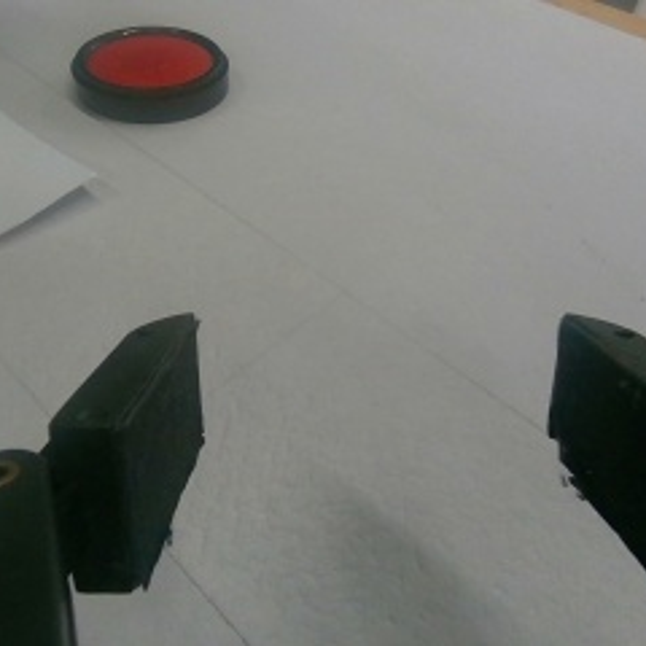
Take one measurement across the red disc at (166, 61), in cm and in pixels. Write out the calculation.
True size ≈ 5.5 cm
Opposite edges: (87, 61), (213, 61)
Size in the image = 213 - 87 = 126 px
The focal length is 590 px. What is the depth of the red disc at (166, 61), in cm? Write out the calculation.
Depth = focal length × true size / size in the image = 590 × 5.5 / 126 = 25.8 cm
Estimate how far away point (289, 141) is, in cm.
24.8
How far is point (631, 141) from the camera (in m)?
0.268
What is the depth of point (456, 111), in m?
0.275
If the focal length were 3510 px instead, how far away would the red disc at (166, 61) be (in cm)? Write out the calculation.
Depth = focal length × true size / size in the image = 3510 × 5.5 / 126 = 153.2 cm
